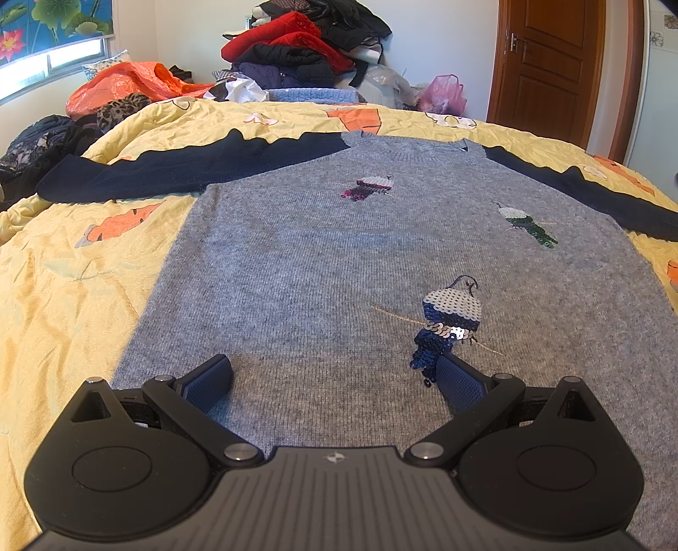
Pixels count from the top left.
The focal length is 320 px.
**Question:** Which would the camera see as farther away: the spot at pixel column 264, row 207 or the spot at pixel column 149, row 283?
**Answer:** spot at pixel column 264, row 207

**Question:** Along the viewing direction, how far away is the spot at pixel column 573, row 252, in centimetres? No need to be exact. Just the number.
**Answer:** 21

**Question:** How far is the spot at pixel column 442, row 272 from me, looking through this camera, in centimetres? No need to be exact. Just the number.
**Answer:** 19

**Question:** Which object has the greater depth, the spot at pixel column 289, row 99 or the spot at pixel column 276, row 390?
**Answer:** spot at pixel column 289, row 99

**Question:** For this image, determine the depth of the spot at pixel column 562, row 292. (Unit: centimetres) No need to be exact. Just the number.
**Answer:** 18

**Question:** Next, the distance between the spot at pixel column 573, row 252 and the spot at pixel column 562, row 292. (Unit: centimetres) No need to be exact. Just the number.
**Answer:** 6

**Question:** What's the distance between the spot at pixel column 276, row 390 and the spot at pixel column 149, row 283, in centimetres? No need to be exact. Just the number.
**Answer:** 12

